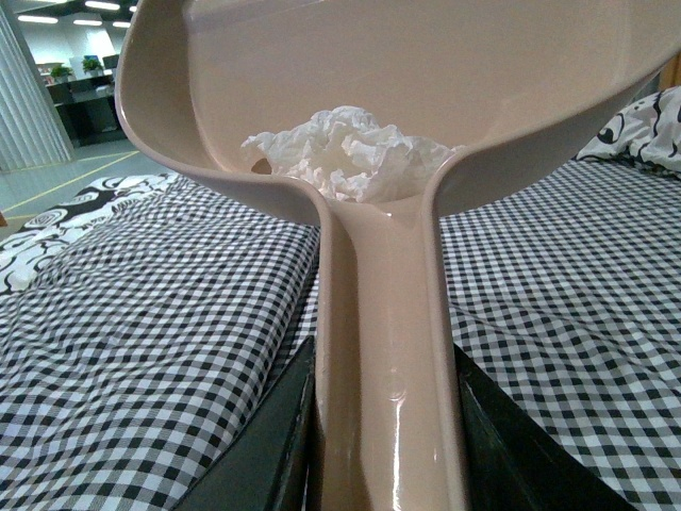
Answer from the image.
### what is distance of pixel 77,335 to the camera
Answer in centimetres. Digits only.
53.3

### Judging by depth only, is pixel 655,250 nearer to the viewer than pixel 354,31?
no

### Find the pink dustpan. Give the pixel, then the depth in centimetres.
426,84, 18.8 cm

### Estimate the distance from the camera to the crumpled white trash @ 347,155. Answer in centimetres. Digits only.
15.0

